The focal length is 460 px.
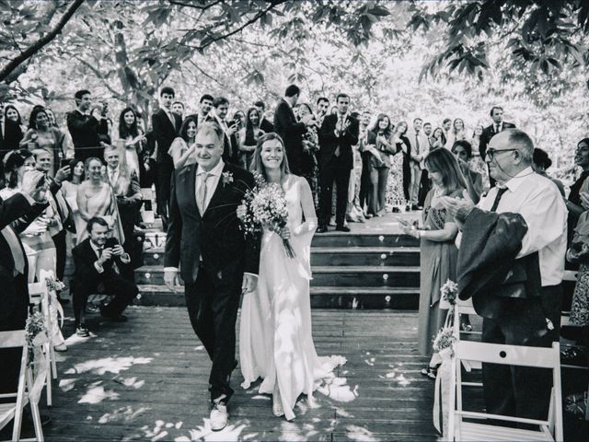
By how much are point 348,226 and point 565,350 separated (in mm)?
5093

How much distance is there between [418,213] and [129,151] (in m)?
7.67

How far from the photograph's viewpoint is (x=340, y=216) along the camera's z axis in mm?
9250

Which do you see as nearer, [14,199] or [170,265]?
[14,199]

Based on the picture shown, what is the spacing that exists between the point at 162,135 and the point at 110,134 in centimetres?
176

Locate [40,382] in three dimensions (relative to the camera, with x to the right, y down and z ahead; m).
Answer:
(-1.97, 1.25, 3.59)

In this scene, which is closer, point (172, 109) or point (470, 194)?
point (470, 194)

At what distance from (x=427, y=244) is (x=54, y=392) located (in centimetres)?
421

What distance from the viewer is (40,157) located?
6.48 meters

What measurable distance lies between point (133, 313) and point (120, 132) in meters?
4.21

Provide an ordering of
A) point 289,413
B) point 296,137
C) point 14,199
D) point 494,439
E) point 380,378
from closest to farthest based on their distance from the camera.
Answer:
point 494,439
point 14,199
point 289,413
point 380,378
point 296,137

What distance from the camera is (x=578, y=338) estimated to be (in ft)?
18.8

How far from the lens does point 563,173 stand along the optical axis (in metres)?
17.4

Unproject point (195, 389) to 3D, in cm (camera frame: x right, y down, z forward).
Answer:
(-102, 174, 479)

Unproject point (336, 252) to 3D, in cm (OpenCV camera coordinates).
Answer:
(77, 58, 850)

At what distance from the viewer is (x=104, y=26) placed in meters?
6.35

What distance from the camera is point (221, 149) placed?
4250mm

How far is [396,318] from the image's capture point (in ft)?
23.2

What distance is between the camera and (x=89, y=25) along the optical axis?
250 inches

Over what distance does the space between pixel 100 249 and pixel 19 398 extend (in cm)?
394

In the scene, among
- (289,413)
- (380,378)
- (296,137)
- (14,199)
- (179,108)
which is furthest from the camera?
(179,108)

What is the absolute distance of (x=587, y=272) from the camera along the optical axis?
4539 mm

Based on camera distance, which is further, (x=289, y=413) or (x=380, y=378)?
(x=380, y=378)
